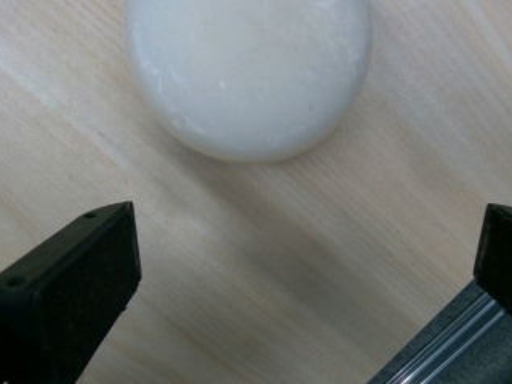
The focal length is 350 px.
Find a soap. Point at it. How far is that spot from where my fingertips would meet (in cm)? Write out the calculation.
Where the fingertips would meet: at (303, 212), depth ≈ 11.2 cm
Soap: at (248, 76), depth ≈ 8.6 cm
Ahead = object depth - fingertip depth = 8.6 - 11.2 = -2.6 cm
Right of the fingertips ≈ -1.6 cm
Down from the fingertips ≈ -3.5 cm
Distance = √(ahead² + right² + down²) = √((-2.6)² + (-1.6)² + (-3.5)²) = 4.6 cm
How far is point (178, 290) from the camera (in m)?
0.141
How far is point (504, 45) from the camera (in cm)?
12.7
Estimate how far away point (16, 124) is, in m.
0.122
